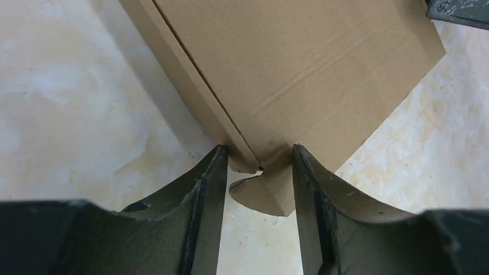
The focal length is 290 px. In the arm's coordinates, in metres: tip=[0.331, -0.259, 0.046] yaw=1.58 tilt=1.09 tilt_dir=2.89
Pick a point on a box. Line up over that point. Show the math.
Box: pixel (292, 39)
Spot straight below the gripper: (259, 152)
Gap right in the image ≈ 0.018 m
Gap up in the image ≈ 0.063 m
Image right, in the arm's axes = (cos(yaw), sin(yaw)) = (cos(1.58), sin(1.58)) = (-0.009, 1.000)
Image up, in the arm's axes = (-sin(yaw), cos(yaw)) = (-1.000, -0.009)
Move = gap right × image right + gap up × image up = 0.018 × (-0.009, 1.000) + 0.063 × (-1.000, -0.009) = (-0.063, 0.017) m
New position = tip + move = (0.331, -0.259) + (-0.063, 0.017) = (0.268, -0.242) m
Length of the move = √((-0.063)² + 0.017²) = 0.065 m
Lined up already (within 0.02 m)? 0.065 ≥ 0.02, so no
